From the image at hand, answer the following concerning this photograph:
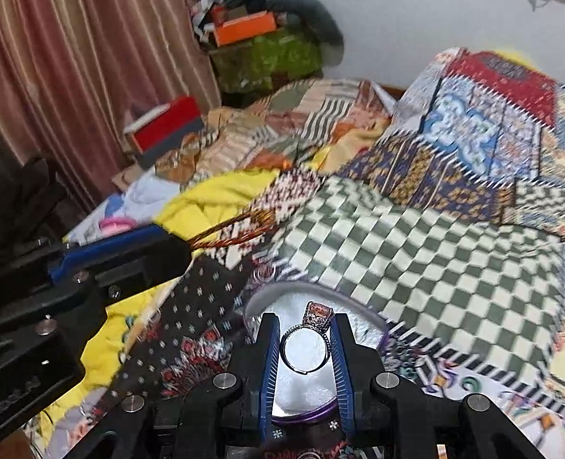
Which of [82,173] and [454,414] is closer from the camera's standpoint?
[454,414]

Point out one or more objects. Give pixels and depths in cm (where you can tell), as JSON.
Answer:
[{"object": "patchwork bed quilt", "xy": [455, 259], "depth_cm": 21.0}, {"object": "pink stone", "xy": [320, 312]}]

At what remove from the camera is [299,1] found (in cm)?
112.2

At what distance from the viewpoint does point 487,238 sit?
219 mm

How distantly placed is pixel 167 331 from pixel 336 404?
0.597 feet

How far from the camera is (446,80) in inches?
17.26

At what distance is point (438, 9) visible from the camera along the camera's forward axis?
2.963 feet

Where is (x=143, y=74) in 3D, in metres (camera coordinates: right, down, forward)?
(-0.767, -0.859, 1.362)

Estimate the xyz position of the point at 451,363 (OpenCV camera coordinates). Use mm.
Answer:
(111, 87, 160)

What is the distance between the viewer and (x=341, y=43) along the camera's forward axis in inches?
54.18

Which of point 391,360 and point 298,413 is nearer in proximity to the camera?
point 298,413

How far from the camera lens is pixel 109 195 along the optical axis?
1441mm

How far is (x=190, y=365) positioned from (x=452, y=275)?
224 millimetres

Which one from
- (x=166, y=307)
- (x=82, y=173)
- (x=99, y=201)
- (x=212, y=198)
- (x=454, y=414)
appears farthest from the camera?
(x=99, y=201)

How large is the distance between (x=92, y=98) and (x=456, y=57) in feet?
5.081

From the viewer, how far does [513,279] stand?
0.174m

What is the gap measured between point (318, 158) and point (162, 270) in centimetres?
48.4

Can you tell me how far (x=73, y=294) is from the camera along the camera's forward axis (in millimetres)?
74
